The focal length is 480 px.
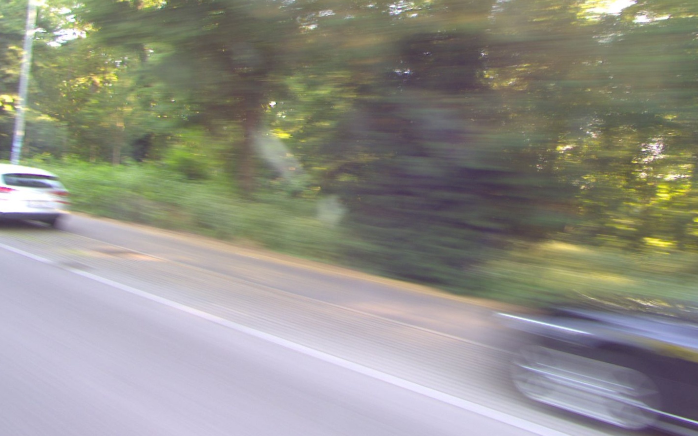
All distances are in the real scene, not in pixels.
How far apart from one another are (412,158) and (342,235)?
8.65ft

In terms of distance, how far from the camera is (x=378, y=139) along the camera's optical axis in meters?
9.39

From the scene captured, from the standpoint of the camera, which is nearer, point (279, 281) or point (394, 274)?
point (279, 281)

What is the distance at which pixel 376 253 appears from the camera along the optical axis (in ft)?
33.7

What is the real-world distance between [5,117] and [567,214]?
84.5 ft

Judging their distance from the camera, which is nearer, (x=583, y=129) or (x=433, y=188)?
(x=583, y=129)

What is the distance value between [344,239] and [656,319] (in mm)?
8143

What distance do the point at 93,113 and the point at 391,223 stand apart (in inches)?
941

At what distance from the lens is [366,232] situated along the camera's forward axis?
37.1 ft

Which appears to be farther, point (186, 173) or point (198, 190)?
point (186, 173)

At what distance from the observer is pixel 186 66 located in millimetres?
10094

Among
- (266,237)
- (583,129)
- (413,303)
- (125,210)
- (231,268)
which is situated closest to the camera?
(583,129)

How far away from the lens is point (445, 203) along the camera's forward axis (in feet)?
32.3

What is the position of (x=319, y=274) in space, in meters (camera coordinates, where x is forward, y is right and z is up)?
(10.02, -0.59, -1.11)

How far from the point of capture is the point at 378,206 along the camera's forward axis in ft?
37.4

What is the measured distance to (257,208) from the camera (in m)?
13.4

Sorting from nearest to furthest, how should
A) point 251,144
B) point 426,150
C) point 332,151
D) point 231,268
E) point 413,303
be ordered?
point 413,303 < point 426,150 < point 231,268 < point 251,144 < point 332,151

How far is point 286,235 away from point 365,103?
4071 millimetres

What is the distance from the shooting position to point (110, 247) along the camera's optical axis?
11.2m

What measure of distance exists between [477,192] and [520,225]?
3.51ft

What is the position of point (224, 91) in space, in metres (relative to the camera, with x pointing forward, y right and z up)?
(14.11, -3.52, 3.49)

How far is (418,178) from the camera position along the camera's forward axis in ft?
31.9

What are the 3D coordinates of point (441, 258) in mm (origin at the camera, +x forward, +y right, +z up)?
(9611, 1886, -783)
